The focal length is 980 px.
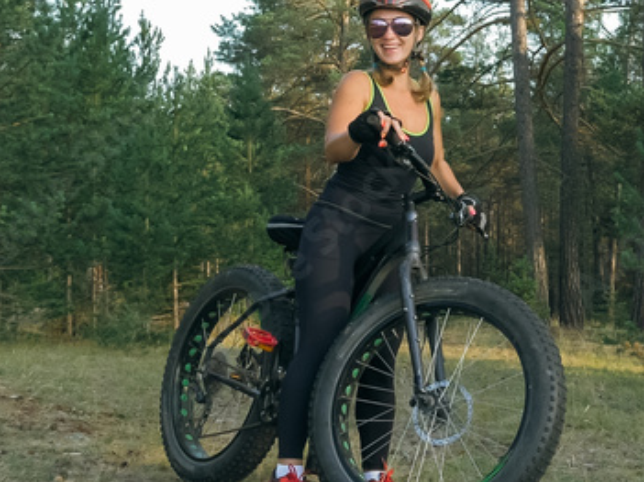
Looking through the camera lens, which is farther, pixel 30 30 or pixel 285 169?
pixel 285 169

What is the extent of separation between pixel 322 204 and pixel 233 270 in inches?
36.2

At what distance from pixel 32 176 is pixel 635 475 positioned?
11227 mm

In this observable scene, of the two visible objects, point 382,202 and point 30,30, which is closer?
point 382,202

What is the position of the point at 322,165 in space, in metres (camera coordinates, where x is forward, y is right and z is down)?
(29.74, 0.07, -2.28)

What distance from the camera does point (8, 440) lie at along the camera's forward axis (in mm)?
5997

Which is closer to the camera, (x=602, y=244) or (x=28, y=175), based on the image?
(x=28, y=175)

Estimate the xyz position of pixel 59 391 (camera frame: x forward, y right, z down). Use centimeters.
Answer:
(828, -202, 116)

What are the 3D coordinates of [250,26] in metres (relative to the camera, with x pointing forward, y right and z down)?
(35.82, -2.50, -7.79)

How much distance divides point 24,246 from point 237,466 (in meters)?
11.4

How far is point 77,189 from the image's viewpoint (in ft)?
50.0

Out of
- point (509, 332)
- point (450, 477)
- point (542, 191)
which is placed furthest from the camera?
point (542, 191)

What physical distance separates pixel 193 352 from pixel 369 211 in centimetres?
150

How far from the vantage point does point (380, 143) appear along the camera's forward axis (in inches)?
151

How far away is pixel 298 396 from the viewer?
412 centimetres

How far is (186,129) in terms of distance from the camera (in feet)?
61.5

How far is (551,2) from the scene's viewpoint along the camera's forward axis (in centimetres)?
2621

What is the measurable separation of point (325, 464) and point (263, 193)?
14270mm

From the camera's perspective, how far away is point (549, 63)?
2514cm

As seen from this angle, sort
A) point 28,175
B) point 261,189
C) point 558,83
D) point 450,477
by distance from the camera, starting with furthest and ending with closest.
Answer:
1. point 558,83
2. point 261,189
3. point 28,175
4. point 450,477

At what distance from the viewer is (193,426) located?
5137 mm

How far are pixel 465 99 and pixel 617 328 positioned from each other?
793 centimetres

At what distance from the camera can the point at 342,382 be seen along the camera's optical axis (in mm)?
4008
